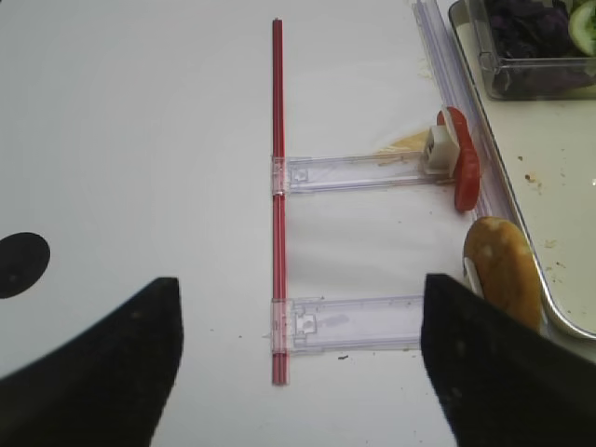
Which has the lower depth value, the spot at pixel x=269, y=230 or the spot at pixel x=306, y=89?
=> the spot at pixel x=269, y=230
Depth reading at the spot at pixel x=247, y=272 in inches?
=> around 14.2 inches
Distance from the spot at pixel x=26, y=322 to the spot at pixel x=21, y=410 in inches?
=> around 13.6 inches
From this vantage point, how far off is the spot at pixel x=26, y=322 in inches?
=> around 13.9 inches
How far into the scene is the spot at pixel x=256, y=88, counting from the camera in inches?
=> around 18.7 inches
